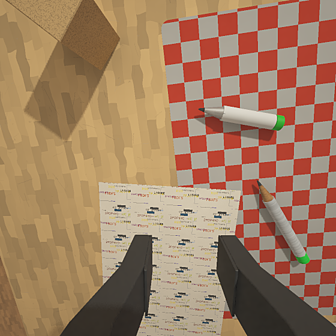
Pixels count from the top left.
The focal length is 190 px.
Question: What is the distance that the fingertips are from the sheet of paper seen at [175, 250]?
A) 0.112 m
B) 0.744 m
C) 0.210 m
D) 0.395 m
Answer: C)

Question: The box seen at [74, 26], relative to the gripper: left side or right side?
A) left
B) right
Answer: A)

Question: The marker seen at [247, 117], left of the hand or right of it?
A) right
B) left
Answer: A)

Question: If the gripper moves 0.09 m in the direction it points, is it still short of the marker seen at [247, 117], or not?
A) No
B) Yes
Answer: B)

